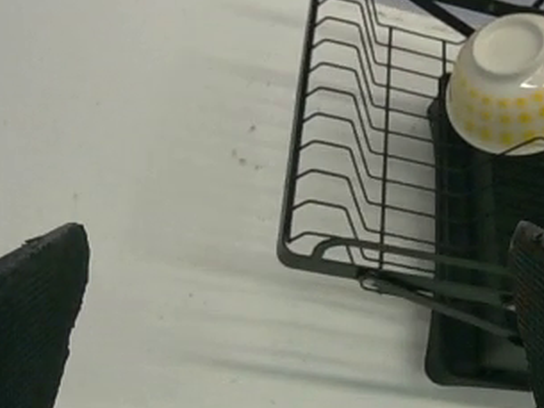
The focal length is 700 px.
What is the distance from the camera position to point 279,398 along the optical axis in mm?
532

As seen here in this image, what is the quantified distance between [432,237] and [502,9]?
8.16 inches

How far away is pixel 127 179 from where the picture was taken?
595 millimetres

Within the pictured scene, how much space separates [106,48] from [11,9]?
0.095 meters

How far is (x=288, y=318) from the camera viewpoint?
1.846 feet

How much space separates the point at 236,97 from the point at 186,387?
0.271m

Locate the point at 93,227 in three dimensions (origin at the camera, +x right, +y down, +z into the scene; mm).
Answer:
(-141, 18, 570)

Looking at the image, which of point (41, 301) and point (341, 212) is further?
point (341, 212)

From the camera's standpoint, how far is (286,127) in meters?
0.649

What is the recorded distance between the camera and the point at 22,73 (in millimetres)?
625

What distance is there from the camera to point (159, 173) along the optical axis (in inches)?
23.71

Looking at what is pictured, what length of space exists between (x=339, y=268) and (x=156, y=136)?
0.877 feet

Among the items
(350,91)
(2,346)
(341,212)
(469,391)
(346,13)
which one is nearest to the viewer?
(2,346)

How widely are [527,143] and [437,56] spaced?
272 mm

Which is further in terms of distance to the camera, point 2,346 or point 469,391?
point 469,391

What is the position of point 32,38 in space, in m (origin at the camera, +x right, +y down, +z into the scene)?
(-0.217, -0.152, 0.644)

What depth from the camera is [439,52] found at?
73.3 centimetres

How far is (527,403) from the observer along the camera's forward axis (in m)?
0.564

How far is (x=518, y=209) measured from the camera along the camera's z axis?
0.609 m

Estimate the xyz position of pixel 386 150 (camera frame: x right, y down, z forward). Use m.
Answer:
(0.109, -0.051, 0.652)

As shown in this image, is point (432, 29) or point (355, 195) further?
point (432, 29)

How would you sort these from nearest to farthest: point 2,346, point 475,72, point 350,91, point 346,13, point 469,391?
point 2,346 < point 475,72 < point 469,391 < point 350,91 < point 346,13

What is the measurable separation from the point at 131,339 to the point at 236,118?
0.223 m
